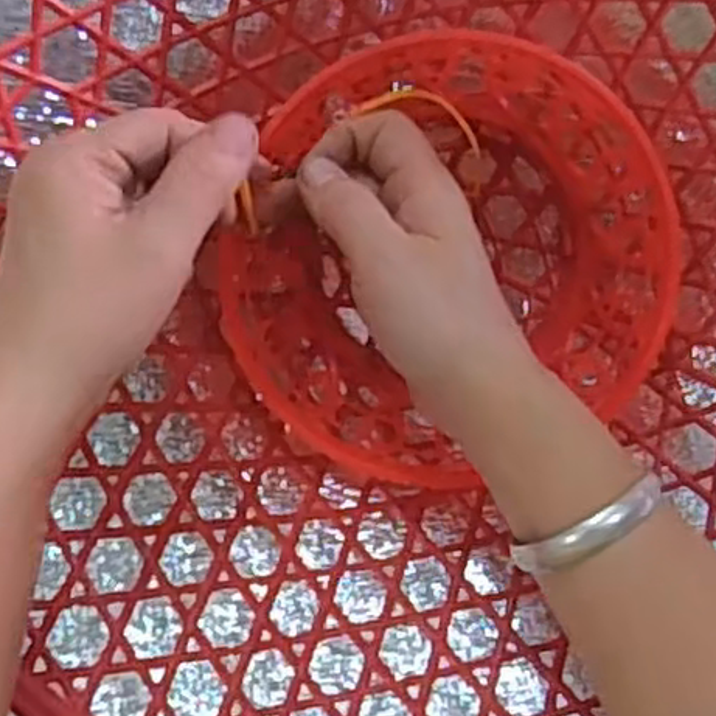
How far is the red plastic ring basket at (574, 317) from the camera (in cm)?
44.1
